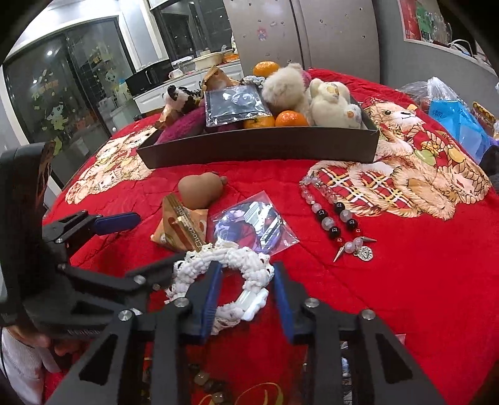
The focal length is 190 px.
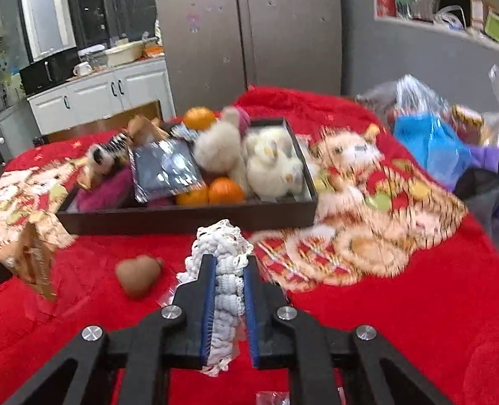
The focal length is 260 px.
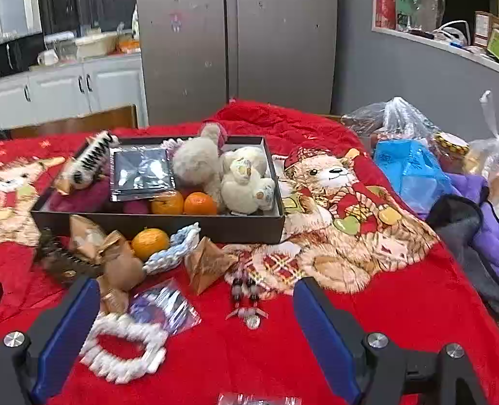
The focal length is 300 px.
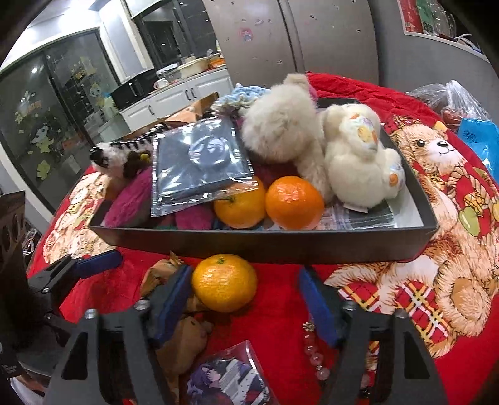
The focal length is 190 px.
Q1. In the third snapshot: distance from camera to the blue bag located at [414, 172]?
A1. 378 mm

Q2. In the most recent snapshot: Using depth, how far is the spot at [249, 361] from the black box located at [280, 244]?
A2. 72 mm

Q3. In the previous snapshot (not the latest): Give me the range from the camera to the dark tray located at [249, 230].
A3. 324 mm

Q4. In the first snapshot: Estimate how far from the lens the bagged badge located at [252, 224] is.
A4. 148 mm

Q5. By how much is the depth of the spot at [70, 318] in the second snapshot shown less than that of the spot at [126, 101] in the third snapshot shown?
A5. 1459 mm

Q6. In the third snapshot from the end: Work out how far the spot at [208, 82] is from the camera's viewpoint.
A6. 1184 mm

